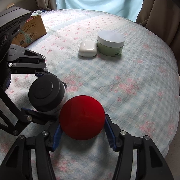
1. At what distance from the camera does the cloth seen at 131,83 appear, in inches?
Depth: 6.2 inches.
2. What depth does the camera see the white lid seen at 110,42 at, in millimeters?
I'd say 166 millimeters.
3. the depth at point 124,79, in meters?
I'd estimate 0.161 meters.
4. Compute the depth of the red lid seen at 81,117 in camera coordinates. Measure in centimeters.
About 8.7 centimeters.
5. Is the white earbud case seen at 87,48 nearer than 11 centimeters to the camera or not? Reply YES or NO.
NO
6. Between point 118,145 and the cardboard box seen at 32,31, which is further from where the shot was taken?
The cardboard box seen at 32,31 is further.
